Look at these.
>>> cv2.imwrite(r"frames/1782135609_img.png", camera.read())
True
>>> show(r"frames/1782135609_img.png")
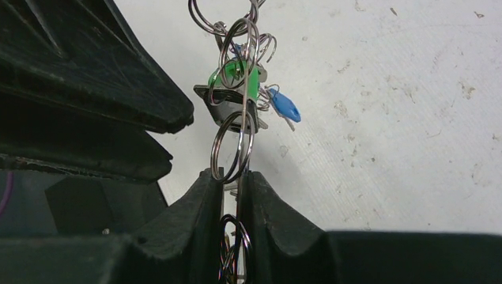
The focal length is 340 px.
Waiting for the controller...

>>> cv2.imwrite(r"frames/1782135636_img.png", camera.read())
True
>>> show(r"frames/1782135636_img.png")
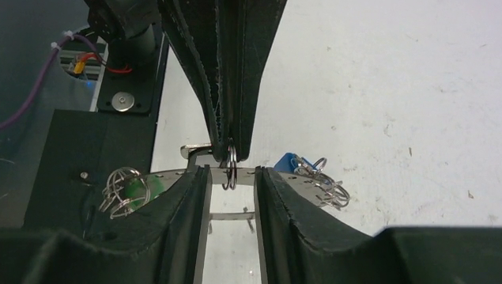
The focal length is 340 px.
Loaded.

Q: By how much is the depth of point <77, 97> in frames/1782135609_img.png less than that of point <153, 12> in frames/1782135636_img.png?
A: 30.3 cm.
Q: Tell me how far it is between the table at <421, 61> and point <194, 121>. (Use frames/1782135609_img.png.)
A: 27.0 cm.
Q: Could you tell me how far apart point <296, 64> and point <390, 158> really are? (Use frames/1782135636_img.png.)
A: 18.9 cm.
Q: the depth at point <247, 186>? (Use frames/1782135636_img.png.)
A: 43.0 cm.
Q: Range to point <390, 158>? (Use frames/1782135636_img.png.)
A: 47.0 cm.
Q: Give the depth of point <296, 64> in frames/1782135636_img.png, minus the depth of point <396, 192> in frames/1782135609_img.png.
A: 15.4 cm.
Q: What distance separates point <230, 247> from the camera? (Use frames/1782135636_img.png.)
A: 40.0 cm.
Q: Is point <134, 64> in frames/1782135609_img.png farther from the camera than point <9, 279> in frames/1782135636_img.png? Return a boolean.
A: True
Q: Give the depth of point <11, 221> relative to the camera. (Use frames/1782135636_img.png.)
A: 38.1 cm.
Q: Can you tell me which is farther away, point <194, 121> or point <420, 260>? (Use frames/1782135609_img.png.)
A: Point <194, 121>.
